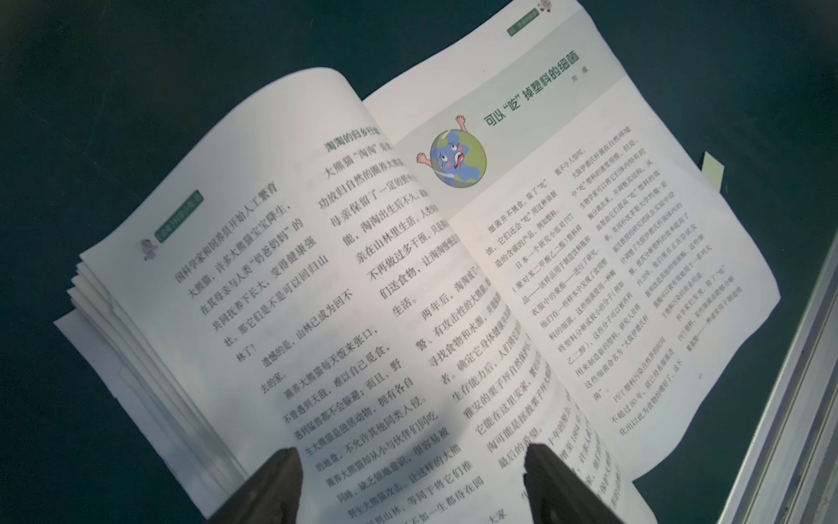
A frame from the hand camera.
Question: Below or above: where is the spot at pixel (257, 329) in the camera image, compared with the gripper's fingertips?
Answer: Above

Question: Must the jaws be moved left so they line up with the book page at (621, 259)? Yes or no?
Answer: No

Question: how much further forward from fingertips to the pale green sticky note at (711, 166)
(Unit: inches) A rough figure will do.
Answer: Approximately 6 in

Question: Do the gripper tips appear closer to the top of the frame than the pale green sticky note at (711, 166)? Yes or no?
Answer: No

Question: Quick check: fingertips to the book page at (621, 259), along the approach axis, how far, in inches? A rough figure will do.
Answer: Approximately 4 in

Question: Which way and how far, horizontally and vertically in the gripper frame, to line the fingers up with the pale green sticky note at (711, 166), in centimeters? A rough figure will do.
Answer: Right by 20 cm and up by 6 cm

